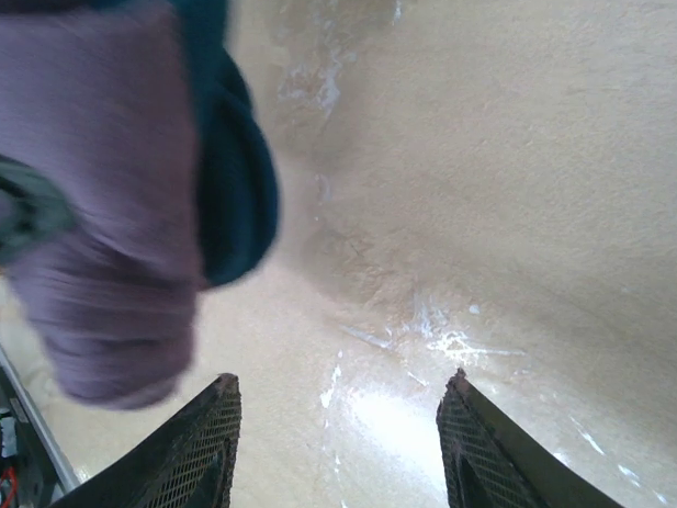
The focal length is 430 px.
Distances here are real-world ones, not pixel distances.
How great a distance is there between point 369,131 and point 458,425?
12.5 cm

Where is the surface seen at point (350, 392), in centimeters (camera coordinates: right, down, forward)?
(0.5, 5.5, 17.2)

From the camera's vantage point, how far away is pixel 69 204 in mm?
92

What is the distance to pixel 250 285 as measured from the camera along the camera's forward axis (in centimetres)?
21.6

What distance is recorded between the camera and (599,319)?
120mm

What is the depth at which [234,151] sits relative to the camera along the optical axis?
114 mm

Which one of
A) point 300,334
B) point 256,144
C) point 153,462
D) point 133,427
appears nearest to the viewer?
point 153,462

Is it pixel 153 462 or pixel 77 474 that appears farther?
pixel 77 474

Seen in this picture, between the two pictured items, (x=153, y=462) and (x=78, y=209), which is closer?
(x=153, y=462)

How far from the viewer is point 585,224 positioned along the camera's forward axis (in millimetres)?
124

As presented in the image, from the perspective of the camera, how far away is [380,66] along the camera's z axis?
0.573ft

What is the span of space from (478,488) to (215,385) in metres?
0.053

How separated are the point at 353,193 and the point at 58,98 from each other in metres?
0.115

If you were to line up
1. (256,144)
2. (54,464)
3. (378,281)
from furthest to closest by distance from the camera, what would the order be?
(54,464) → (378,281) → (256,144)

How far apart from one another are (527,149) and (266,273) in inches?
4.99

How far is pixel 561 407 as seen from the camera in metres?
0.124

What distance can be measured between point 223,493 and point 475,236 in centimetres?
10.5

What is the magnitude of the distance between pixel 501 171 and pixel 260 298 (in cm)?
12.5

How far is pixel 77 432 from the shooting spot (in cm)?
33.6

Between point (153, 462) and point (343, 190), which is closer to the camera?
point (153, 462)

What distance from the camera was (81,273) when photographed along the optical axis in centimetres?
9.9

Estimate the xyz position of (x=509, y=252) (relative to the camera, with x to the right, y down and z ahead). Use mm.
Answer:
(54, 0, 137)

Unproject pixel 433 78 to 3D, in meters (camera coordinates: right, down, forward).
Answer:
(0.035, -0.065, 0.159)
